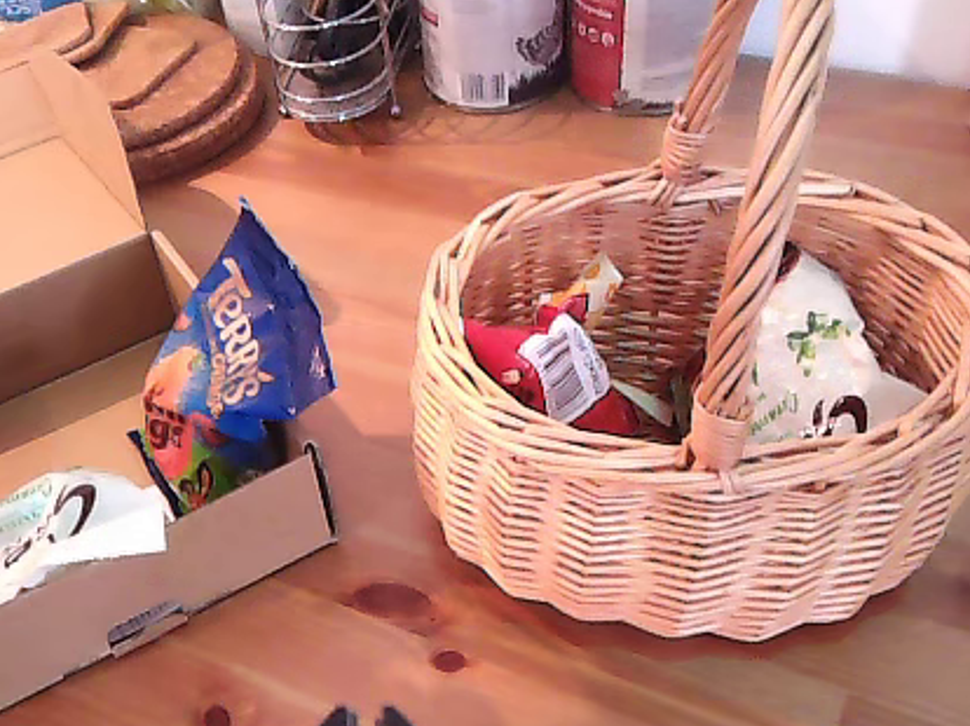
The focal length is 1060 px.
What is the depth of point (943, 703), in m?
0.416
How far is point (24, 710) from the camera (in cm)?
46.8
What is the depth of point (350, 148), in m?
0.717
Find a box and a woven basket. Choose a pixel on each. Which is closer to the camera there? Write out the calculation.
Box: at (17, 209), depth ≈ 61.9 cm
Woven basket: at (711, 535), depth ≈ 36.9 cm
Compare the depths: 36.9 < 61.9
Closer: woven basket
